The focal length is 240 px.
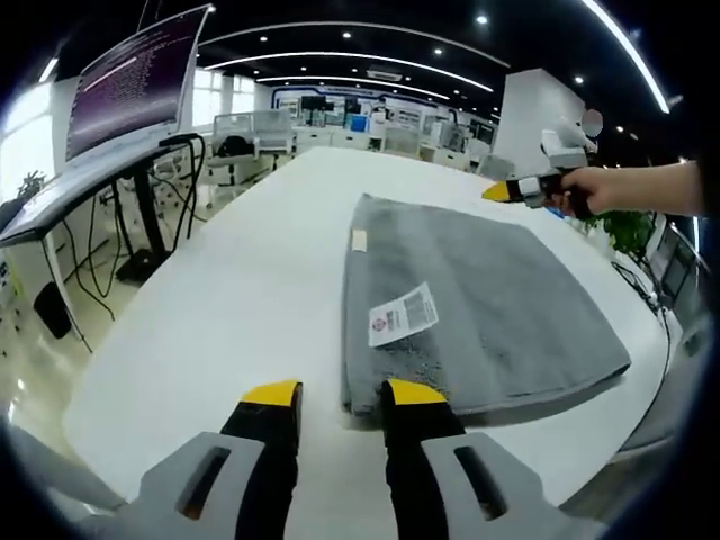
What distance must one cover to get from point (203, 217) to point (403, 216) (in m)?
2.33

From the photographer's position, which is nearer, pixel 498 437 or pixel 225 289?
pixel 498 437

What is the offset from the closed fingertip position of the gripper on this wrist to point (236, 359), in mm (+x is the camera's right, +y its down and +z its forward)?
(-71, 4, 5)

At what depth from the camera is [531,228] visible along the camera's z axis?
465 mm

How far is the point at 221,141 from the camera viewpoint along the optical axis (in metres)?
2.23

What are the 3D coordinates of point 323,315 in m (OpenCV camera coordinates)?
(-0.023, 0.031, 0.171)

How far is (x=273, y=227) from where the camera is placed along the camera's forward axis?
272mm

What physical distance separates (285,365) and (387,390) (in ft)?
0.21

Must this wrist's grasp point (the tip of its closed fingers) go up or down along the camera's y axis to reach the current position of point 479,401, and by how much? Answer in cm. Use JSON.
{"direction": "down", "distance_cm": 2.7}

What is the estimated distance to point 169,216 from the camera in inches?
79.52

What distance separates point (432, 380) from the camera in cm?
12.4

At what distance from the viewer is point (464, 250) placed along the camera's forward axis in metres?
0.28

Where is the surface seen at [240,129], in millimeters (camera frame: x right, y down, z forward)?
(-1372, -1712, 2229)

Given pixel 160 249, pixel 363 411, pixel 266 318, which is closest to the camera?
pixel 363 411

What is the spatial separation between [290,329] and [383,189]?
0.39m

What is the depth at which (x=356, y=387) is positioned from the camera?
11.9 centimetres

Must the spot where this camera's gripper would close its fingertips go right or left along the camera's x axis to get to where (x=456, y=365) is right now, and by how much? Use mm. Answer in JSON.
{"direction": "right", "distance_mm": 68}

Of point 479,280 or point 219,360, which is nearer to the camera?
point 219,360

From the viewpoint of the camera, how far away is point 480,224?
38.4 centimetres

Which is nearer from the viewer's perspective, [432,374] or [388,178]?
[432,374]

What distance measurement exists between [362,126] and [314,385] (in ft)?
11.84

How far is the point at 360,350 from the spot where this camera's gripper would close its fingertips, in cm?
1.8

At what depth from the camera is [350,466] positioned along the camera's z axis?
3.48 inches

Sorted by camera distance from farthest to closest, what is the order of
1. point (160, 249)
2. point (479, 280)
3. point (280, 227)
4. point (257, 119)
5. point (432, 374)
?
point (257, 119) > point (160, 249) > point (280, 227) > point (479, 280) > point (432, 374)

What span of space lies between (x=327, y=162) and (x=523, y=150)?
328.4 cm

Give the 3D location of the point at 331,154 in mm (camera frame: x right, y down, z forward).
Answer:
(-87, -434, 795)

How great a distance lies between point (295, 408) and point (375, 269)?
0.501ft
